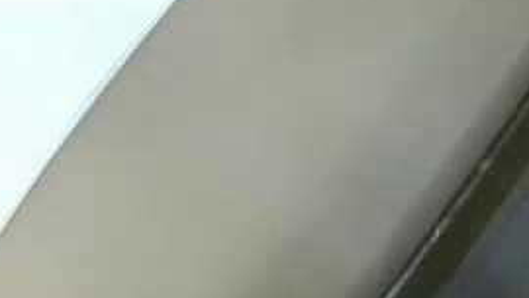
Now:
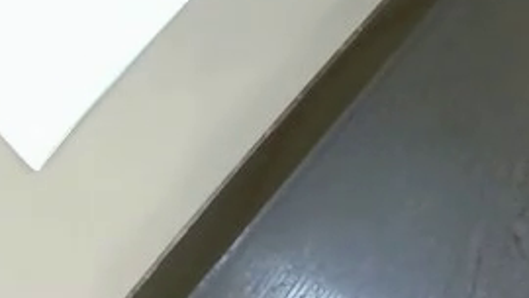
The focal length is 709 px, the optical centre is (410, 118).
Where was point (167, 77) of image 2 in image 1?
[202, 95]
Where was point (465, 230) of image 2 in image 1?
out of view
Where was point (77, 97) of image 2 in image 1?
[31, 126]
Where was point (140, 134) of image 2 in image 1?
[163, 205]
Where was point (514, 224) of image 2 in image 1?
out of view
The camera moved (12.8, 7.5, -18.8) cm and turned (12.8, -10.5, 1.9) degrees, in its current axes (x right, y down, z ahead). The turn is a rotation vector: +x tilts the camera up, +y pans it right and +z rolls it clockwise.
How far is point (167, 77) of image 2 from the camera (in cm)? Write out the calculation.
Same point in image 1: (202, 95)
Lens distortion: too large to triangulate
Depth ≈ 43.6 cm
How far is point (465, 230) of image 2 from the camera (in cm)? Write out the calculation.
Same point in image 1: out of view, so can't triangulate
Depth ≈ 38.7 cm
